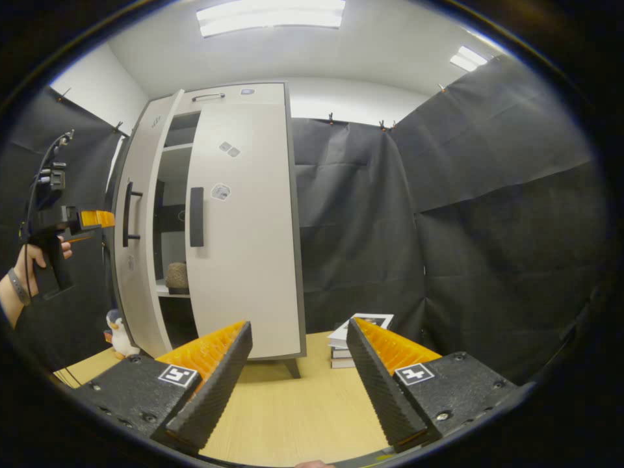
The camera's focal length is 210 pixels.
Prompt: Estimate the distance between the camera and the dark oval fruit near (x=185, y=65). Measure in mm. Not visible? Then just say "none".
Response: none

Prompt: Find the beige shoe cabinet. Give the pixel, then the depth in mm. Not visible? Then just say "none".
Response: (x=216, y=221), 429 millimetres

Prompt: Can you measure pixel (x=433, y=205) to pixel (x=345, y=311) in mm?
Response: ~814 millimetres

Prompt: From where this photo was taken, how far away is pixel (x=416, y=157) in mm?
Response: ~1027 millimetres

